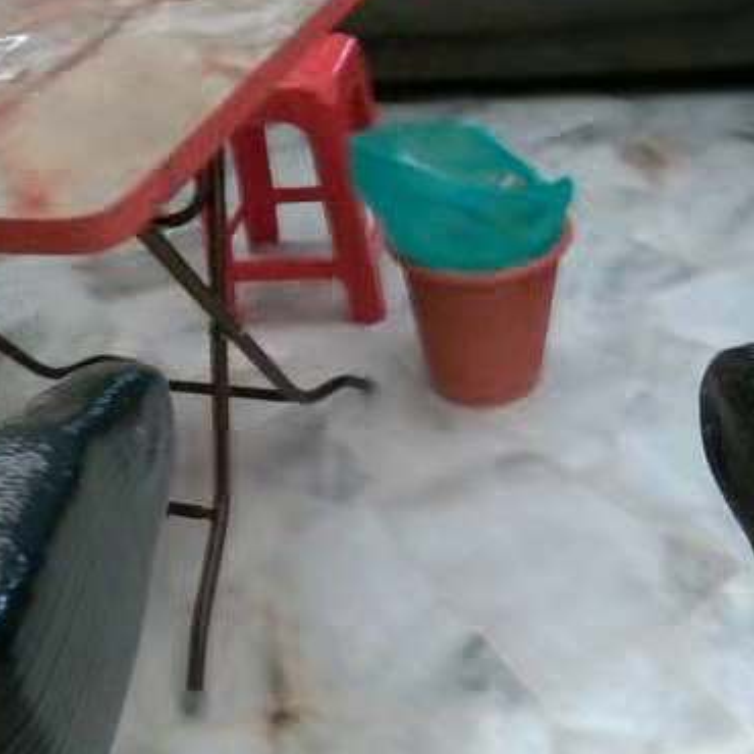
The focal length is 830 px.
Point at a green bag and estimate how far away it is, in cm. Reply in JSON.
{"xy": [435, 182], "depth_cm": 112.6}
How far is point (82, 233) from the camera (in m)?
0.35
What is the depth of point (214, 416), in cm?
100.3
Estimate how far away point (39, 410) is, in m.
0.08
